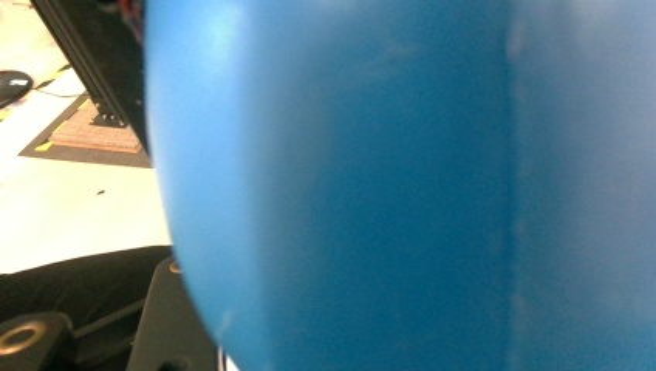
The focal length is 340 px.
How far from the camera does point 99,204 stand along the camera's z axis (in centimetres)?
121.1

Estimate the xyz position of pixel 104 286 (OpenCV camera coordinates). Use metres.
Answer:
(-0.216, 0.099, 0.324)

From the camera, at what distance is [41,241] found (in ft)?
3.621

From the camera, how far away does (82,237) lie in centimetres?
111.7

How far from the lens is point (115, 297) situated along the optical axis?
0.318 meters

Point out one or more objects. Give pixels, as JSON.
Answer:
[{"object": "blue wall", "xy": [387, 186]}]

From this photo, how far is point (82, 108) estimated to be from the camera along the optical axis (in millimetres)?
1592

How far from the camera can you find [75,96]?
1654 millimetres

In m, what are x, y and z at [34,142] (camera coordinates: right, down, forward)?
(-1.255, -0.181, 1.431)

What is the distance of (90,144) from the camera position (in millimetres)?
1424

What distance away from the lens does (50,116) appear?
60.89 inches
